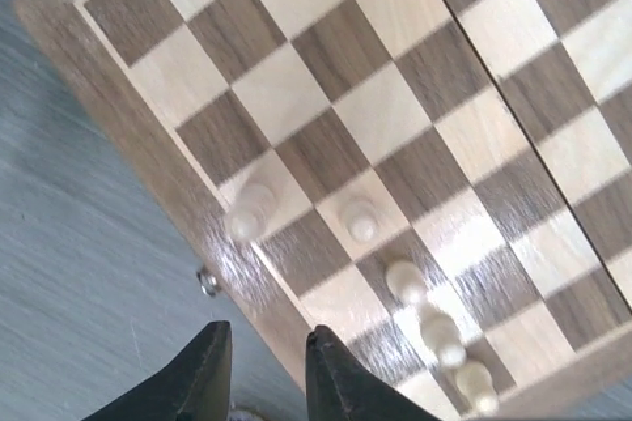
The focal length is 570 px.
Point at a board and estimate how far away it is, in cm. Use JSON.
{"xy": [450, 81], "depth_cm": 22.9}
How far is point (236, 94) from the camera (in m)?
0.23
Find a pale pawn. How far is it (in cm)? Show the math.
Pixel: (253, 204)
Endpoints: (235, 242), (264, 186)
Apparent size = √((264 − 235)² + (242 − 186)²) = 63 px
Physical size ≈ 2.8 cm
Depth = focal length × physical size ÷ apparent size = 570 × 2.8 ÷ 63 = 25.3 cm
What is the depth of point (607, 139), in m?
0.23
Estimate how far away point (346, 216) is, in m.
0.24
